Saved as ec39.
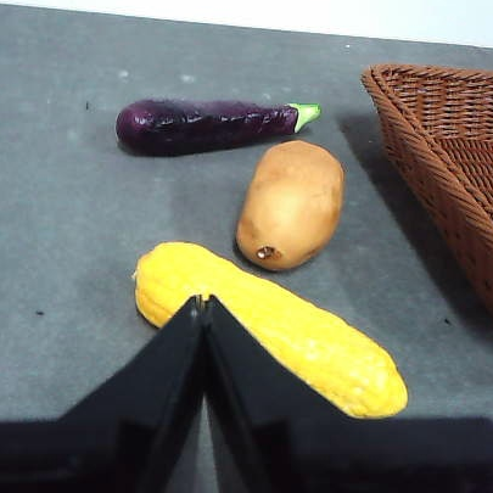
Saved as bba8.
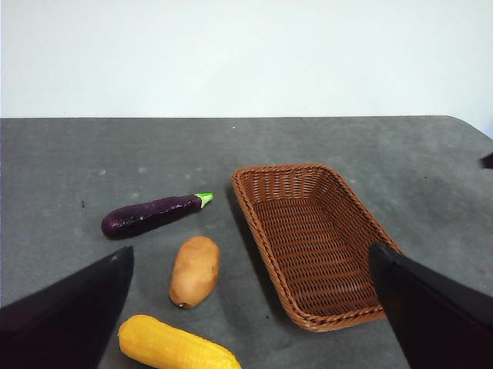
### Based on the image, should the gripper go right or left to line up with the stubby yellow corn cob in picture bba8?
Left

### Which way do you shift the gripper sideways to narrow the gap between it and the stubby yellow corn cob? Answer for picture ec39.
Right

